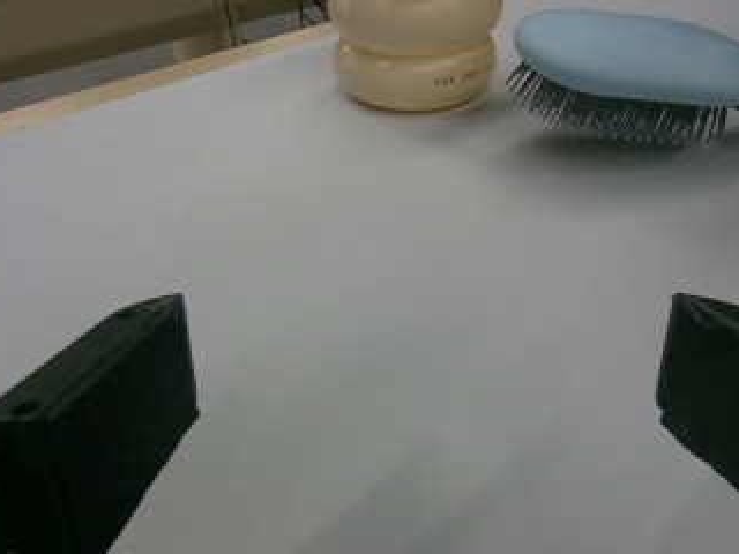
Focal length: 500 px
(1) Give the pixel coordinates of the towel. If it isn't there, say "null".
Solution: null
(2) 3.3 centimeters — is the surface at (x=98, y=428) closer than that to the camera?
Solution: no
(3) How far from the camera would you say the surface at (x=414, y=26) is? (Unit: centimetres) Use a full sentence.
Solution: From the lens, the surface at (x=414, y=26) is about 26 centimeters away.
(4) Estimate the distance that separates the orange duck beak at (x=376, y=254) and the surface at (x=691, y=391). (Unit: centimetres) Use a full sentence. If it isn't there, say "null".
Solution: null
